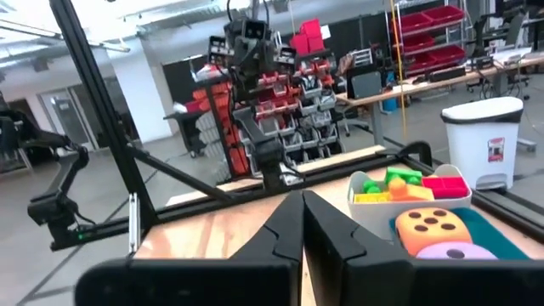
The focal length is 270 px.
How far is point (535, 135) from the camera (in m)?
2.580
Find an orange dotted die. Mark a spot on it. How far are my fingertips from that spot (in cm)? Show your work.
Where the fingertips would meet: pixel (299, 201), depth ≈ 10.9 cm
Orange dotted die: pixel (429, 226), depth ≈ 37.0 cm
Forward = object depth - fingertip depth = 37.0 - 10.9 = 26.1 cm
Right of the fingertips ≈ 20.3 cm
Down from the fingertips ≈ 7.9 cm
Distance = sqrt(forward^2 + right^2 + down^2) = sqrt(26.1^2 + 20.3^2 + 7.9^2) = 34.0 cm
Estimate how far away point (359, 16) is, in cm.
480.5
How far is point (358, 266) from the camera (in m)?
0.053
